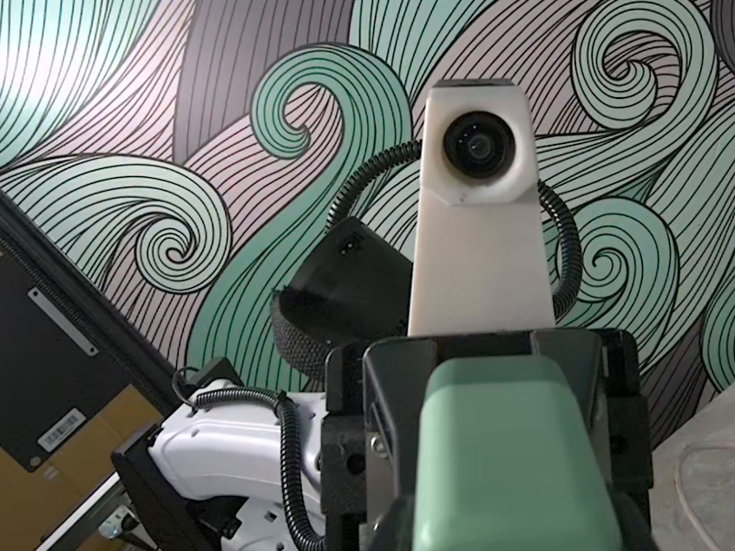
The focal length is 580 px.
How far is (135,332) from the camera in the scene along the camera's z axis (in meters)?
0.802

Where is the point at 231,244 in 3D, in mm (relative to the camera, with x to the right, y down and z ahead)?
(-151, -39, 753)

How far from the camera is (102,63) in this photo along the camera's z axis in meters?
0.724

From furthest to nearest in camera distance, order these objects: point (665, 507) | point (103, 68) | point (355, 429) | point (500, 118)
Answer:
point (103, 68) → point (665, 507) → point (355, 429) → point (500, 118)

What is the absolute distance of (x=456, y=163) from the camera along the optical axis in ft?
0.589

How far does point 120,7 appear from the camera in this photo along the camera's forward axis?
702mm

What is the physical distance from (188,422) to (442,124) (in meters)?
0.336

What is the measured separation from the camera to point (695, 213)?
0.628m

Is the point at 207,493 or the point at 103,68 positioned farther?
the point at 103,68

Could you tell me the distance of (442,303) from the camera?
17.8 centimetres

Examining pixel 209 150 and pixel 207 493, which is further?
pixel 209 150

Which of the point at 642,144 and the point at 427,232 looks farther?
the point at 642,144

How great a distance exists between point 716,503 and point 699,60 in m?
0.439

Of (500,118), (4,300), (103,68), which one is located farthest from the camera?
(4,300)

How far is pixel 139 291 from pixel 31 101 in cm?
23.3

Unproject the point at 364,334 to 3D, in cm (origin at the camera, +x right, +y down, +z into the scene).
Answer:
(0.2, 2.3, 26.7)

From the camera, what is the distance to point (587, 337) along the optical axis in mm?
160

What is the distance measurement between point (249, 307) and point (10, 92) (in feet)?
1.137

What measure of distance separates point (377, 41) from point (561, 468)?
0.638m

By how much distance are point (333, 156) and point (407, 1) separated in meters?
0.188

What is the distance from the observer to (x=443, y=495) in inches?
3.07

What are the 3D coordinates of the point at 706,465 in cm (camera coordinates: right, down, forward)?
(34.9, 18.5, 56.8)

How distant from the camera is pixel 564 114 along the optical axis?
633 millimetres
